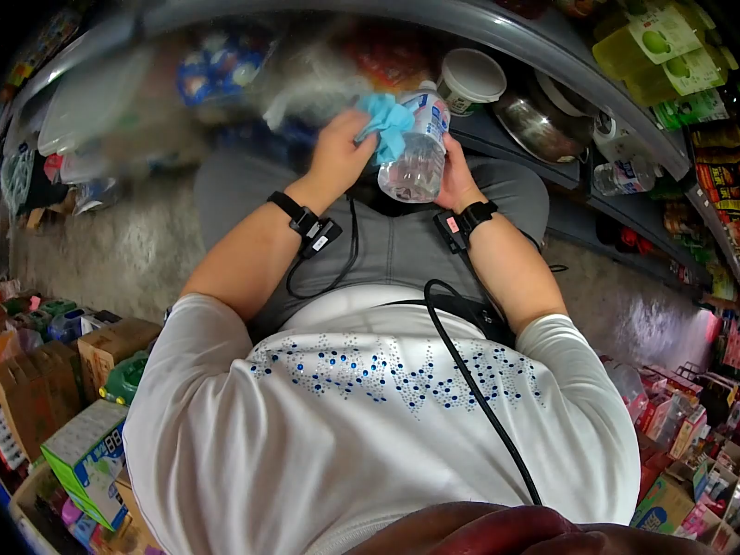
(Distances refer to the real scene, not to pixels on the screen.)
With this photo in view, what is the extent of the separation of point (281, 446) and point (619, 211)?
3.221 feet

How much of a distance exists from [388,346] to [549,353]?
206mm

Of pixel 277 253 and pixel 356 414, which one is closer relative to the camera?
pixel 356 414

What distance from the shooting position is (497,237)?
0.411 meters

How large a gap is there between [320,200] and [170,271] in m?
0.993

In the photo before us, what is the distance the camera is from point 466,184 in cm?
42.6

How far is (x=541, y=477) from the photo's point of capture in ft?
0.473

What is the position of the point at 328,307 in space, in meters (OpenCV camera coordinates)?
(-0.059, 0.043, 0.401)

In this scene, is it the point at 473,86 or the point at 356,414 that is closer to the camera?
the point at 356,414

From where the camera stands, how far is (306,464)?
0.154 meters

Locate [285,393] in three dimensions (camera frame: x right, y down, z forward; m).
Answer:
(-0.062, 0.082, 0.186)

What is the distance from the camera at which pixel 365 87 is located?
469mm

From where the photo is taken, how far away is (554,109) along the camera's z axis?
0.466m

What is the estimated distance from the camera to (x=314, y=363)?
0.721ft

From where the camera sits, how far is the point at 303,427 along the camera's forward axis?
17.3 cm

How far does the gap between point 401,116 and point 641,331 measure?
6.857 feet

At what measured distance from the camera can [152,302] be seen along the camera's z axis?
0.993 metres

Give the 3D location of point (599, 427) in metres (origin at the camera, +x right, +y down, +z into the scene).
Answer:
(0.192, 0.124, 0.155)

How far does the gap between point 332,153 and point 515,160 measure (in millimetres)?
429

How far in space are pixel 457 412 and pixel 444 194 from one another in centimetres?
35.2
